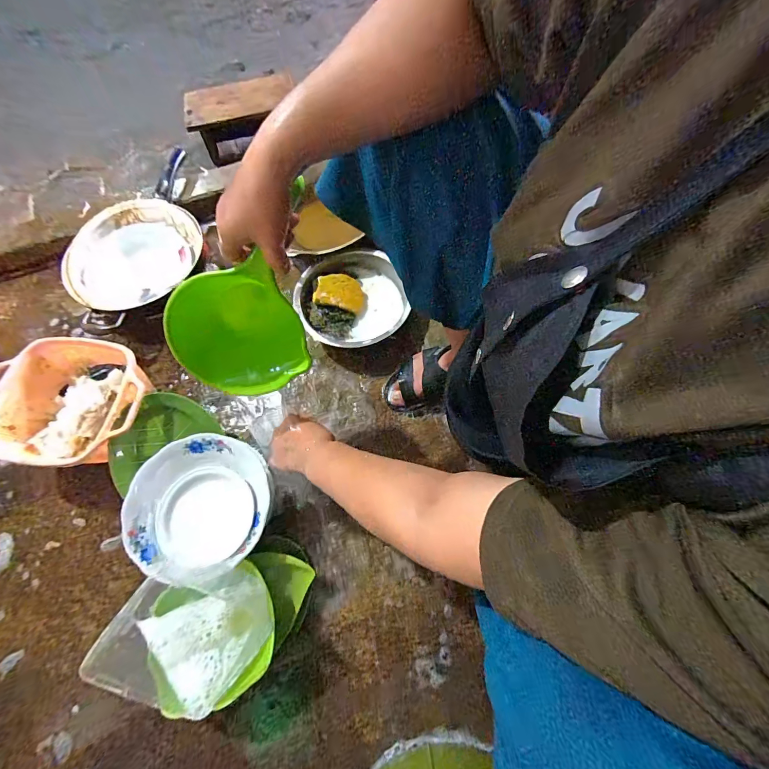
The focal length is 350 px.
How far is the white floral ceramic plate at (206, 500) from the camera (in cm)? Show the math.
Edges: (121, 509), (271, 509)
Actual size ≈ 22.5 cm
Apparent size = 271 - 121 = 150 px
Distance from the camera = focal length · actual size / apparent size = 350 · 22.5 / 150 = 52.5 cm
